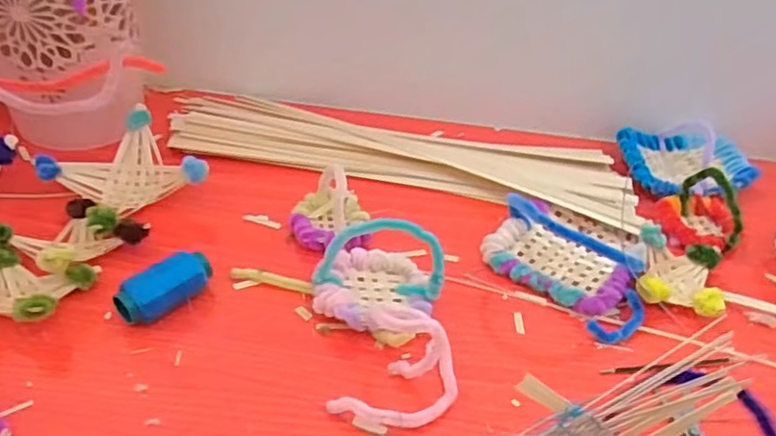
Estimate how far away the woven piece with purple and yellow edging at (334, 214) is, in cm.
43.0
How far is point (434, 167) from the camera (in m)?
0.496
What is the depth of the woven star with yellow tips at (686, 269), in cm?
41.2
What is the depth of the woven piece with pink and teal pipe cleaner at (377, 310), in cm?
35.4
